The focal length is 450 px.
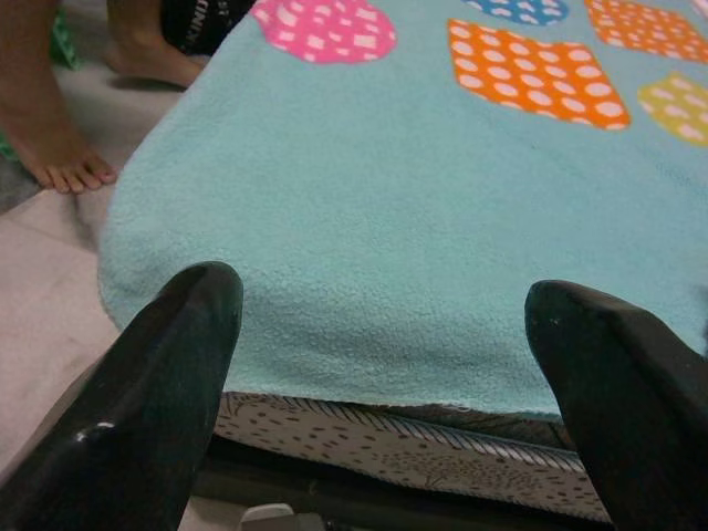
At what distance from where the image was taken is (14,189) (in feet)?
2.48

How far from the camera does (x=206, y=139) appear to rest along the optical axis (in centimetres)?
24.1

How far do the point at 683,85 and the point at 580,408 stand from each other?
46.1 cm

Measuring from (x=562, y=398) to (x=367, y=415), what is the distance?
0.16 meters

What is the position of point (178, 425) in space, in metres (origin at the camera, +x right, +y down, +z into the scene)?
(-0.028, 0.025, 0.068)

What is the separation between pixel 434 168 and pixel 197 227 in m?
0.14

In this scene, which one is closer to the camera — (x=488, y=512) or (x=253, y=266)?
(x=253, y=266)

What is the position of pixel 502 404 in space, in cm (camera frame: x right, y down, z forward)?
(6.5, 6.4, 20.5)

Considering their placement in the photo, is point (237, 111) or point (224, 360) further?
point (237, 111)

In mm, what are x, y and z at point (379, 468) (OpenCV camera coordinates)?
(14, 145, 317)

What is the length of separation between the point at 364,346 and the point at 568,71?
0.33m

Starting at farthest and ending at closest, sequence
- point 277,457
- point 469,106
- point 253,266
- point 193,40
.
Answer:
point 193,40
point 277,457
point 469,106
point 253,266

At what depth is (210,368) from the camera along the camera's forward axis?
82mm

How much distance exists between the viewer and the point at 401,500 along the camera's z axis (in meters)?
0.36

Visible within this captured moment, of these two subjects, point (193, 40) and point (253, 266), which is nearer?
point (253, 266)

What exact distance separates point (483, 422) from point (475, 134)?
0.18 meters

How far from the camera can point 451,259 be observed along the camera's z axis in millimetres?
226

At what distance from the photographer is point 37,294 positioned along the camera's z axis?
64.8cm

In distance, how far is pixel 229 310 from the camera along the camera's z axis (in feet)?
0.30

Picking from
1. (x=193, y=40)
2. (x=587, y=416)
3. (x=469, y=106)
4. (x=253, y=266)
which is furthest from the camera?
(x=193, y=40)

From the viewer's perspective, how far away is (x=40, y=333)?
2.016 ft

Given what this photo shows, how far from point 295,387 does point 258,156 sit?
4.86 inches

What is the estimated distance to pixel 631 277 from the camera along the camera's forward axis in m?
0.24
